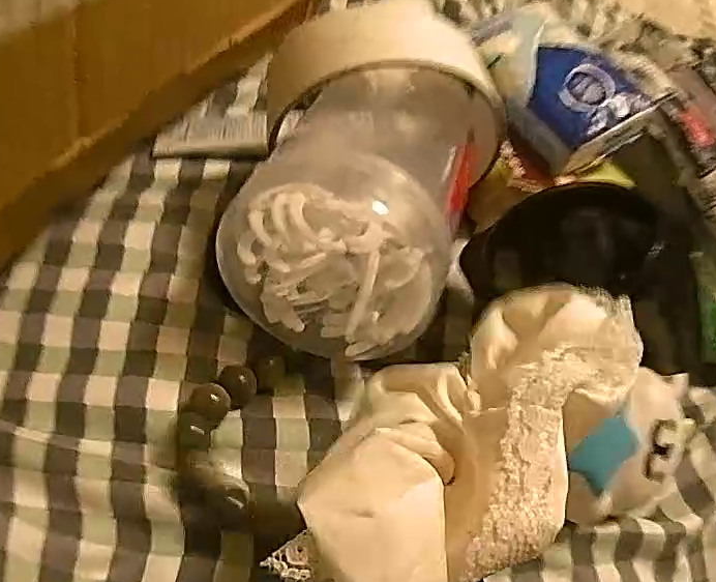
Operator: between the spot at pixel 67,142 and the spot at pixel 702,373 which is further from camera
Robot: the spot at pixel 702,373
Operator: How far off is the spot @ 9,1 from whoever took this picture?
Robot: ~0.118 metres
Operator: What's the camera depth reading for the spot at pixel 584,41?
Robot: ~0.244 metres
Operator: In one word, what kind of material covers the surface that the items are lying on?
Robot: Fabric
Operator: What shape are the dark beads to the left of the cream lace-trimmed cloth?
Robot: The dark beads are round.
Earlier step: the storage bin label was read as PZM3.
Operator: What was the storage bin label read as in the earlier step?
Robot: It was PZM3.
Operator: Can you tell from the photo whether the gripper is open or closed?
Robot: No, the gripper's jaws can't be clearly made out in the photo.
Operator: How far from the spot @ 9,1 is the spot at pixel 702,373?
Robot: ~0.252 metres
